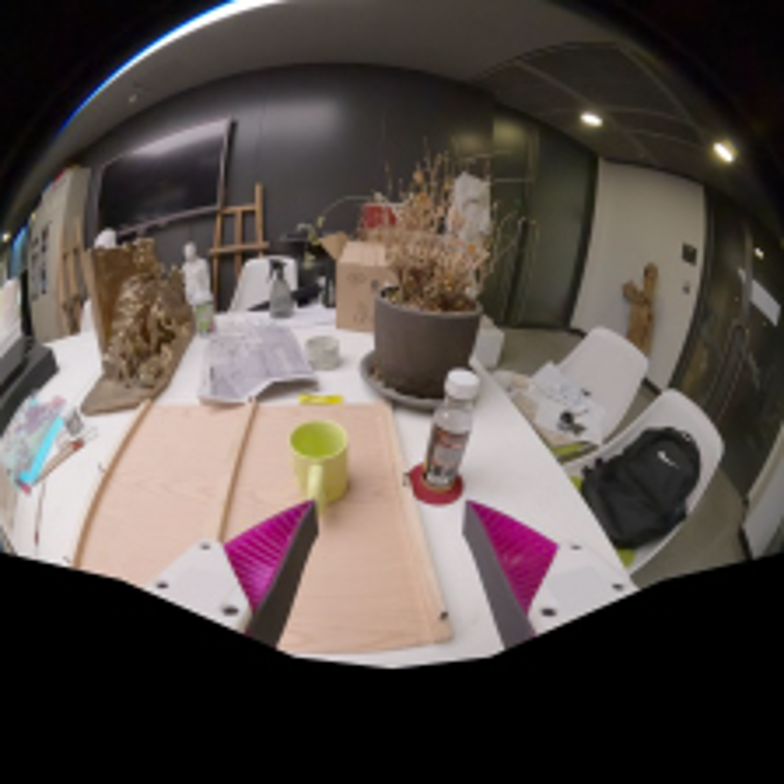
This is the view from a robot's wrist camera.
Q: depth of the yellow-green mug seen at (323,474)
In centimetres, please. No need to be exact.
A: 36
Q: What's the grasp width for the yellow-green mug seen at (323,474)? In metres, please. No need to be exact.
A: 0.06
